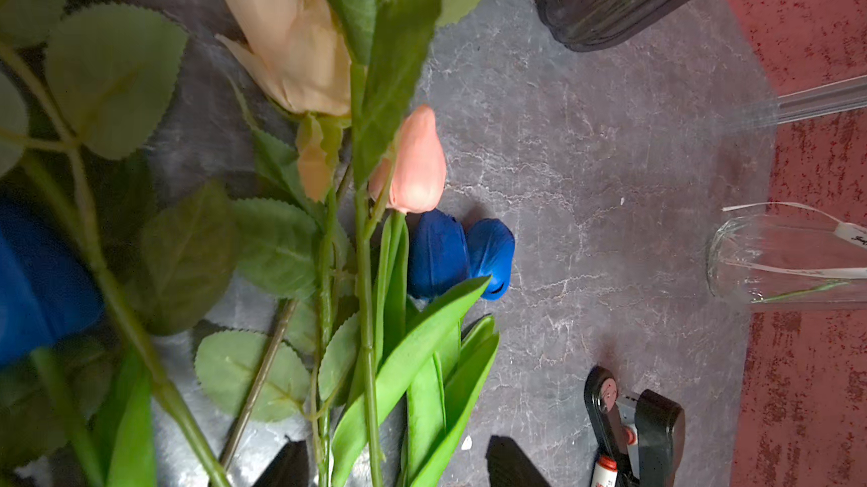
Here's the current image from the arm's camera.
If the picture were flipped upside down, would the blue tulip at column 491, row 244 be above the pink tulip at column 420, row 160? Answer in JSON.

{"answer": "yes"}

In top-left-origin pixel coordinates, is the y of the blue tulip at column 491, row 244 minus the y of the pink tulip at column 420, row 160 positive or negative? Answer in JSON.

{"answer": "positive"}

